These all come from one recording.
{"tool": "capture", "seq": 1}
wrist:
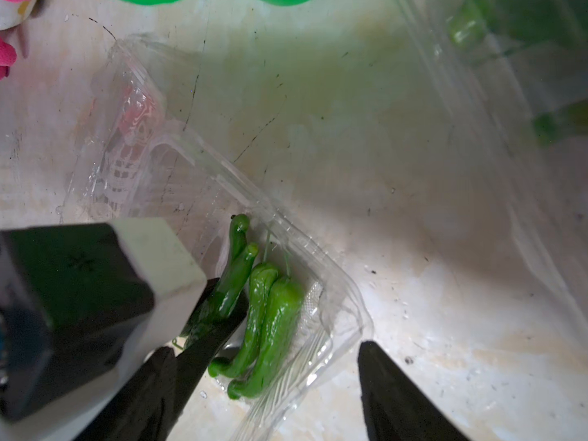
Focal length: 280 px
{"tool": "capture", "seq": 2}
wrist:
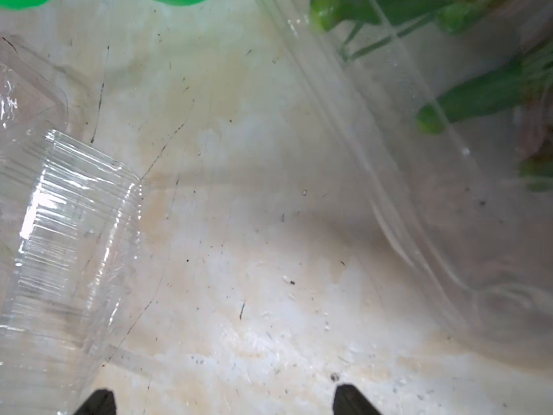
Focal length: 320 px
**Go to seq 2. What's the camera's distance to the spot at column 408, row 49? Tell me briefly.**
Approximately 14.4 cm.

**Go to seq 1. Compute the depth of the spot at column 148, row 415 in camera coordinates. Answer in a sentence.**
Its depth is about 7.5 cm.

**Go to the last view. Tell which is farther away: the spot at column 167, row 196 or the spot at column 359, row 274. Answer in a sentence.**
The spot at column 167, row 196 is farther.

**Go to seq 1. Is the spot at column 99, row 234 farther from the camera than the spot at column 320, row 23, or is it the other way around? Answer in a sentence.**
It would be the spot at column 320, row 23.

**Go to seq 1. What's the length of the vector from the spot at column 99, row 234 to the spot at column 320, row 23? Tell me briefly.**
approx 14.6 cm

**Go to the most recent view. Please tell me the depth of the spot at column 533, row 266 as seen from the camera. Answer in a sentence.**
The depth is 13.3 cm.

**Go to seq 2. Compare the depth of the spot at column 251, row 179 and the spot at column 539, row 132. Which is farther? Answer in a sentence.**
The spot at column 251, row 179 is further away.

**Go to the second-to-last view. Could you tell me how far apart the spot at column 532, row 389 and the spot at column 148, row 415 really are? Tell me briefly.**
approx 15.5 cm

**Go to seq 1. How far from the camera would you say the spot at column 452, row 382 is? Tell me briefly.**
14.6 cm from the camera.

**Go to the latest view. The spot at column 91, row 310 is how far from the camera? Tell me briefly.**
21.1 cm.

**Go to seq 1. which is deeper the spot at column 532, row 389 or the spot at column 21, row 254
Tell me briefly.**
Probably the spot at column 532, row 389.

